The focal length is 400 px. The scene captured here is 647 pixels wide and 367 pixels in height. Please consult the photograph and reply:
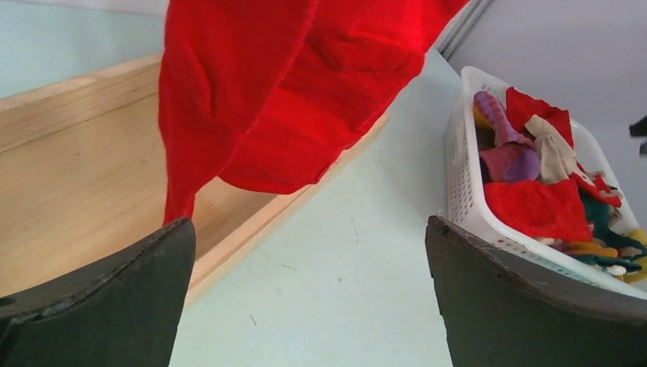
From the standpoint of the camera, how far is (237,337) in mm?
340

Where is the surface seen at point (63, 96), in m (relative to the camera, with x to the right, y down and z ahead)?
(-0.244, -0.082, 0.362)

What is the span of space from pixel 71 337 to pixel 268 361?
29.4cm

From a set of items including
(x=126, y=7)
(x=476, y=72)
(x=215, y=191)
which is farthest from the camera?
(x=476, y=72)

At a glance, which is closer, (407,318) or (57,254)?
(57,254)

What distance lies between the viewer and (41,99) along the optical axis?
1.131 ft

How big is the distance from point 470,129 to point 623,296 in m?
0.463

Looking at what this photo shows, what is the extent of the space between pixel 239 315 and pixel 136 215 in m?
0.133

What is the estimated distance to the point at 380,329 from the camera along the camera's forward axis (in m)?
0.402

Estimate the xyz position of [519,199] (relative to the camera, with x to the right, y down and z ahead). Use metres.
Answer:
(0.231, 0.019, 0.470)

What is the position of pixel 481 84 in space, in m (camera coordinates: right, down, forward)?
(0.258, -0.162, 0.649)

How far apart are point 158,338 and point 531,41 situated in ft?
2.930

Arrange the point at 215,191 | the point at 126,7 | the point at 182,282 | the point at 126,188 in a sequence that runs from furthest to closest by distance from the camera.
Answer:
the point at 126,7
the point at 215,191
the point at 126,188
the point at 182,282

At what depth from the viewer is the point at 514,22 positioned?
819 millimetres

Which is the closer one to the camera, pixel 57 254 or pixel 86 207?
pixel 57 254

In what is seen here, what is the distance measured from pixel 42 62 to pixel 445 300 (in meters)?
0.501

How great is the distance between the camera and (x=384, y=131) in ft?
2.033

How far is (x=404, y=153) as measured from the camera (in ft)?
1.981

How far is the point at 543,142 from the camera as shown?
21.10 inches

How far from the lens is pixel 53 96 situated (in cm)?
35.3

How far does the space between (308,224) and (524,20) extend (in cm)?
66.9

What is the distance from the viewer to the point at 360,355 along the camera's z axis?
0.377 metres

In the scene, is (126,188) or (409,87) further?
(409,87)
